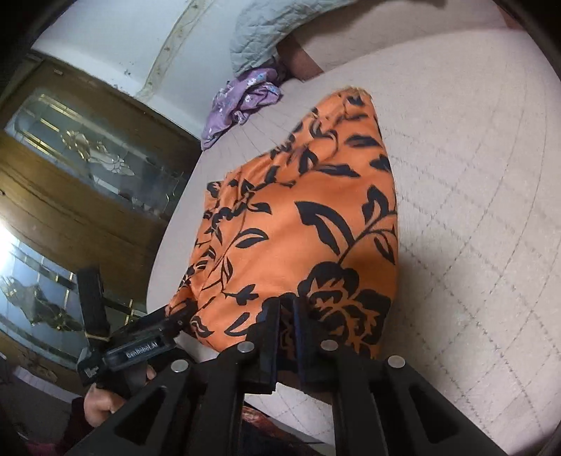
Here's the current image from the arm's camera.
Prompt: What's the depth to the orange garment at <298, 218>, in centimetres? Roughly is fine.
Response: About 15 centimetres.

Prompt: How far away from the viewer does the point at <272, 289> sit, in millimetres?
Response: 140 millimetres.

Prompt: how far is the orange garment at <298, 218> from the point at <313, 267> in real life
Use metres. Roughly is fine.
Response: The distance is about 0.04 metres.

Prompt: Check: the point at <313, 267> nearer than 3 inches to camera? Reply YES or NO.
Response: NO

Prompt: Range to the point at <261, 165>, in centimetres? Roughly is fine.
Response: I'd say 25 centimetres.

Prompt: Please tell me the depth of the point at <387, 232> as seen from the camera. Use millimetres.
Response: Roughly 128 millimetres.

